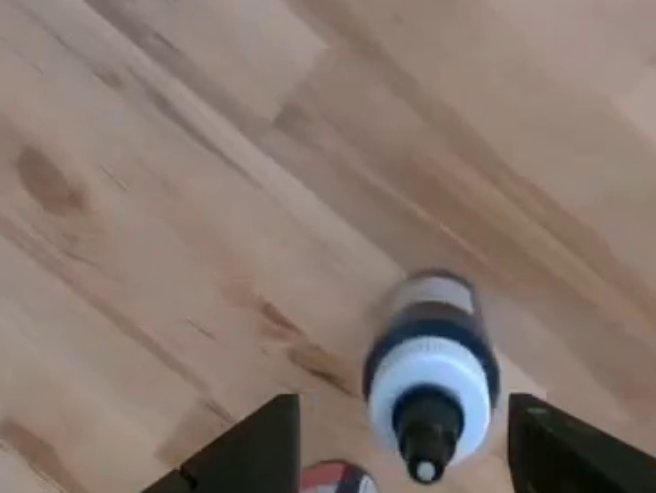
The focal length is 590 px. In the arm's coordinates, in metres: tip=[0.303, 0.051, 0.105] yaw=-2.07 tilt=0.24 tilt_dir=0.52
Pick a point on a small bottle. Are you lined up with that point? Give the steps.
Small bottle: at (430, 360)
Where the gripper would land: (423, 379)
Offset right in the image ≈ 0.002 m
Offset up in the image ≈ 0.003 m
Image right, in the arm's axes = (cos(yaw), sin(yaw)) = (cos(-2.07), sin(-2.07)) = (-0.479, -0.878)
Image up, in the arm's axes = (-sin(yaw), cos(yaw)) = (0.878, -0.479)
Move = offset right × image right + offset up × image up = 0.002 × (-0.479, -0.878) + 0.003 × (0.878, -0.479) = (0.002, -0.003) m
Target = tip + move = (0.303, 0.051) + (0.002, -0.003) = (0.305, 0.048) m
Distance to move = √(0.002² + (-0.003)²) = 0.004 m
Lined up (within 0.02 m)? 0.004 < 0.02, so yes
